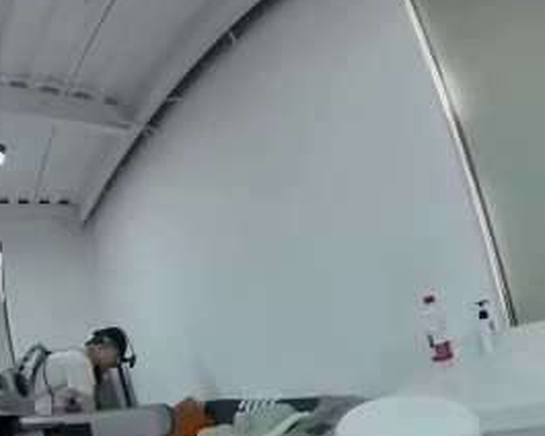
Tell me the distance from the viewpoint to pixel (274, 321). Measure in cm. 147.0 cm.
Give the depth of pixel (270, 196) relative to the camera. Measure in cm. 153.5 cm.
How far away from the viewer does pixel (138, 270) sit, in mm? 2761 mm.
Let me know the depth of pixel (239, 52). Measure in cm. 188.9 cm.
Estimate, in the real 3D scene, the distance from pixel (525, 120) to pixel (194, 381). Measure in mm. 2393 mm.
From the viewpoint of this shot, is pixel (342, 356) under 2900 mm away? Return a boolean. True
